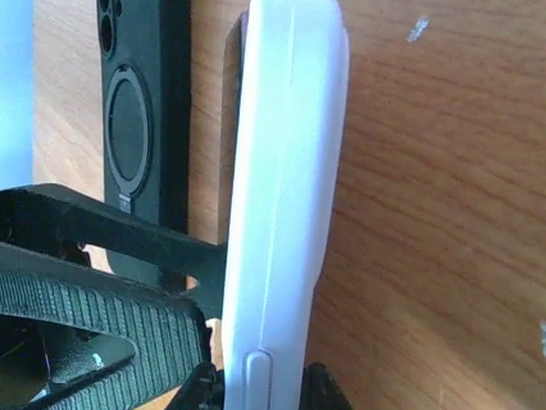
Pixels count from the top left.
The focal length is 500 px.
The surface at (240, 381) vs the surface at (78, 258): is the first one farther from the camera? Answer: no
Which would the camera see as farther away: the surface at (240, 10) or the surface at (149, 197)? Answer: the surface at (149, 197)
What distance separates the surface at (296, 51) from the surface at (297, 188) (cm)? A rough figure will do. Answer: roughly 2 cm
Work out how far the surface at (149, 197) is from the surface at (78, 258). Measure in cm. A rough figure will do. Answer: roughly 5 cm
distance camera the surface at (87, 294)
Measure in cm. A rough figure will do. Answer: roughly 10 cm
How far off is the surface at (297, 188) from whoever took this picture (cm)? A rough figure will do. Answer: roughly 7 cm
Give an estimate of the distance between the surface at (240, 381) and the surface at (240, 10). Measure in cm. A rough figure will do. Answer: roughly 12 cm
